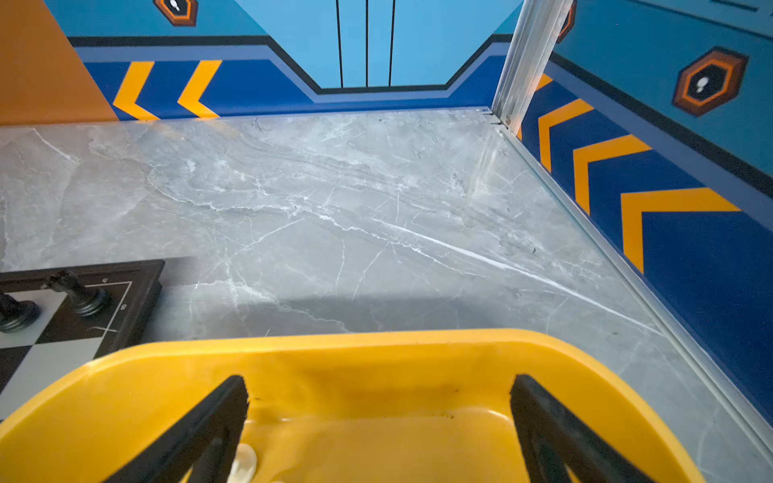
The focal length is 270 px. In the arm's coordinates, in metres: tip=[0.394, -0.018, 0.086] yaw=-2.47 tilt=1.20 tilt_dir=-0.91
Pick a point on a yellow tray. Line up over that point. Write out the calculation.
Yellow tray: at (377, 346)
Spot straight below the gripper: (370, 427)
Gap right in the picture ≈ 0.002 m
Gap up in the picture ≈ 0.019 m
Picture right, in the arm's axes = (cos(yaw), sin(yaw)) = (cos(-2.47), sin(-2.47)) = (-0.783, -0.622)
Picture up, in the arm's axes = (-sin(yaw), cos(yaw)) = (0.622, -0.783)
Move = gap right × picture right + gap up × picture up = 0.002 × (-0.783, -0.622) + 0.019 × (0.622, -0.783) = (0.010, -0.016) m
Target = tip + move = (0.394, -0.018) + (0.010, -0.016) = (0.404, -0.034) m
Distance to move = √(0.010² + (-0.016)²) = 0.019 m
Already lined up (within 0.02 m)? 0.019 < 0.02, so yes
